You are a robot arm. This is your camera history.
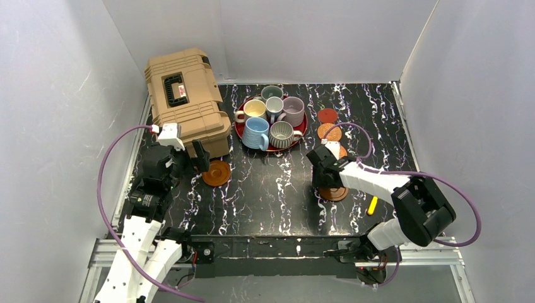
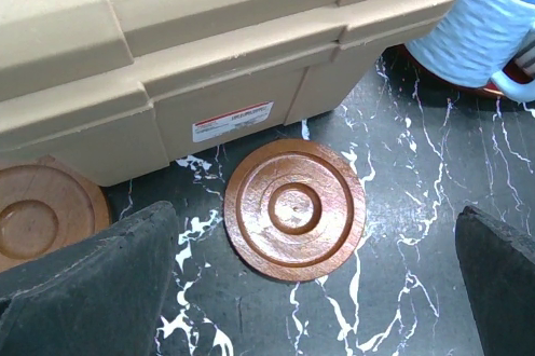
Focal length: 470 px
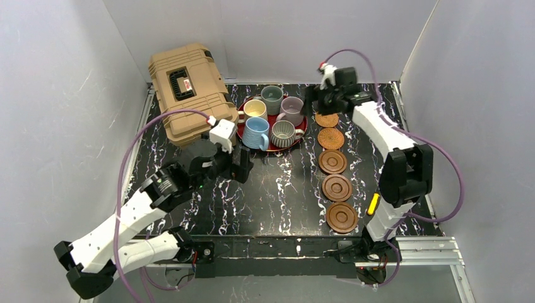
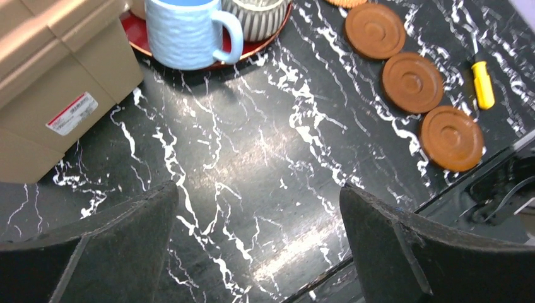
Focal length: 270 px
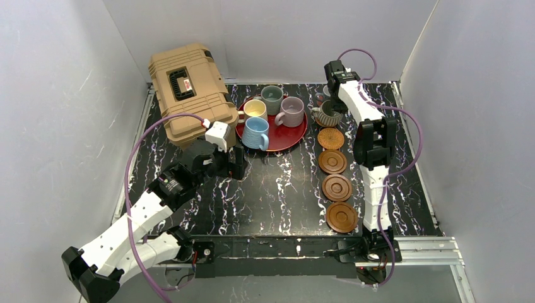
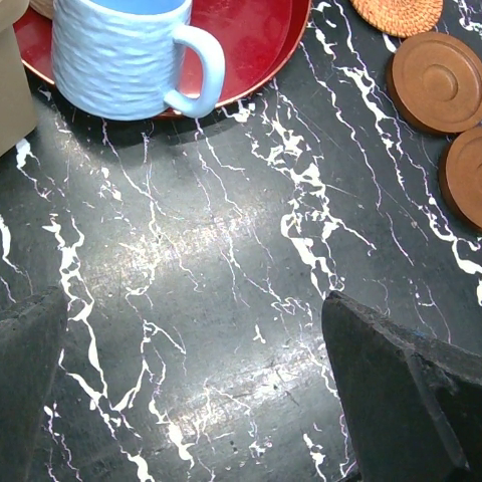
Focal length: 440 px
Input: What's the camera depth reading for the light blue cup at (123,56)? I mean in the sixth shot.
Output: 28.6 centimeters.
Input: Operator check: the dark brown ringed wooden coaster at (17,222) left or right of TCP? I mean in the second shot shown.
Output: Left.
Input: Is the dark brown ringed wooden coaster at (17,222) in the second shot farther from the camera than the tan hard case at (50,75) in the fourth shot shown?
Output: Yes.
